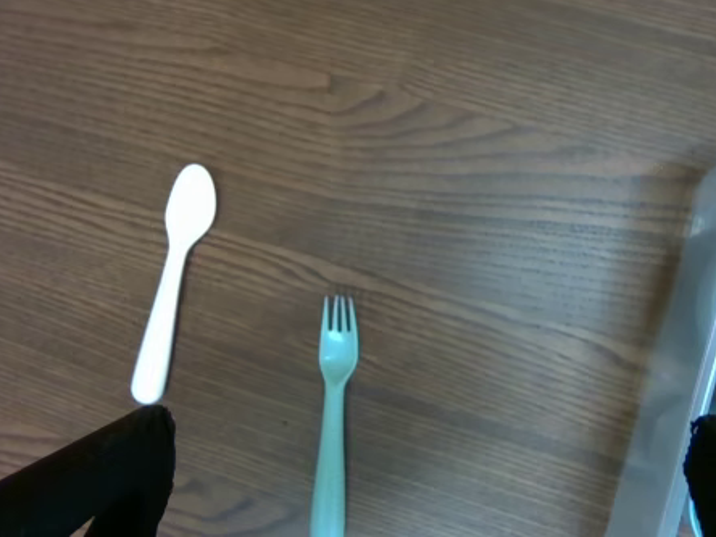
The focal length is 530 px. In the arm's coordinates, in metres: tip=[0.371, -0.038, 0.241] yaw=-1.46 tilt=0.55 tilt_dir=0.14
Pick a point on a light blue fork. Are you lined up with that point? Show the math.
Light blue fork: pixel (339, 336)
Where the gripper would land: (440, 336)
Gap right in the image ≈ -0.064 m
Gap up in the image ≈ 0.000 m
Image right, in the arm's axes = (cos(yaw), sin(yaw)) = (cos(-1.46), sin(-1.46)) = (0.111, -0.994)
Image up, in the arm's axes = (-sin(yaw), cos(yaw)) = (0.994, 0.111)
Move = gap right × image right + gap up × image up = -0.064 × (0.111, -0.994) + 0.000 × (0.994, 0.111) = (-0.007, 0.064) m
New position = tip + move = (0.371, -0.038) + (-0.007, 0.064) = (0.364, 0.026) m
Length of the move = √((-0.007)² + 0.064²) = 0.064 m
Lined up (within 0.02 m)? 0.064 ≥ 0.02, so no
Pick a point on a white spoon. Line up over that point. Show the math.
White spoon: pixel (192, 199)
Where the gripper would land: (440, 336)
Gap right in the image ≈ -0.165 m
Gap up in the image ≈ 0.089 m
Image right, in the arm's axes = (cos(yaw), sin(yaw)) = (cos(-1.46), sin(-1.46)) = (0.111, -0.994)
Image up, in the arm's axes = (-sin(yaw), cos(yaw)) = (0.994, 0.111)
Move = gap right × image right + gap up × image up = -0.165 × (0.111, -0.994) + 0.089 × (0.994, 0.111) = (0.070, 0.174) m
New position = tip + move = (0.371, -0.038) + (0.070, 0.174) = (0.441, 0.136) m
Length of the move = √(0.070² + 0.174²) = 0.188 m
Lined up already (within 0.02 m)? 0.188 ≥ 0.02, so no
